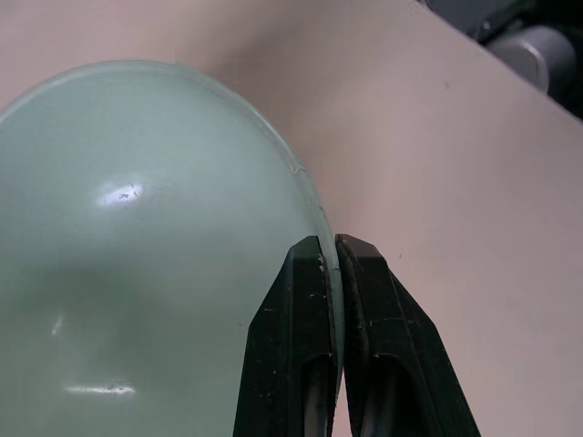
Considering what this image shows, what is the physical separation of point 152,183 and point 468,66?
0.565ft

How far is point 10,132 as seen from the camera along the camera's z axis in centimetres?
11.6

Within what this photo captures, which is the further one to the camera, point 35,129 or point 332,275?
point 35,129

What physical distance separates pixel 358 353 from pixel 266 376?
17 millimetres

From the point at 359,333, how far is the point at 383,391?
0.035 feet

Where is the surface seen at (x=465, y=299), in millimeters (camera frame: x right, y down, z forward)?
(70, 32, 143)

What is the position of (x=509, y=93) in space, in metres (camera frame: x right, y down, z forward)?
(0.111, -0.065, 0.179)

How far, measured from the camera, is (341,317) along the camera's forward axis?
0.241 feet

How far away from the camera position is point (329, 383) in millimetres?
63

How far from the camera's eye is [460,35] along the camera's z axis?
199mm

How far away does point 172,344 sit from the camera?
12.3 cm

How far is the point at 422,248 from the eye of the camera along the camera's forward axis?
0.154 metres

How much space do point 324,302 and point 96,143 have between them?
0.100 m

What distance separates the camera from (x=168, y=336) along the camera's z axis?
124mm

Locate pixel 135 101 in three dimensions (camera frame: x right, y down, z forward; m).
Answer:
(-0.049, -0.038, 0.112)

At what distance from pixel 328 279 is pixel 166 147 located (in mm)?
74

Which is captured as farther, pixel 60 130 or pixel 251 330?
pixel 60 130

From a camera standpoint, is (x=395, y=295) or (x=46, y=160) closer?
(x=395, y=295)

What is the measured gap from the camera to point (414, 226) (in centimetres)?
15.8

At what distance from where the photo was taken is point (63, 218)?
129 mm

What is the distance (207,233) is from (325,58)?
0.135m
